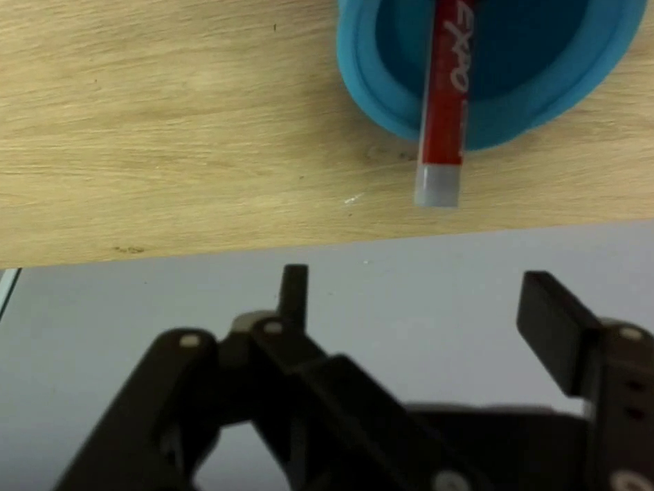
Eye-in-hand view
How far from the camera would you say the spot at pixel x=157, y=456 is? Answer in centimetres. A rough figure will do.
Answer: 8 cm
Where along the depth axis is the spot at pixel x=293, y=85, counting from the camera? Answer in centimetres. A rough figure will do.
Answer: 28 cm
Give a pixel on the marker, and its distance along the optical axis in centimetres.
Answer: x=445, y=100, 20 cm
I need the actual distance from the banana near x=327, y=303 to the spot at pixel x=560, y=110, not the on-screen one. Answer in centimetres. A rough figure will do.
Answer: not found
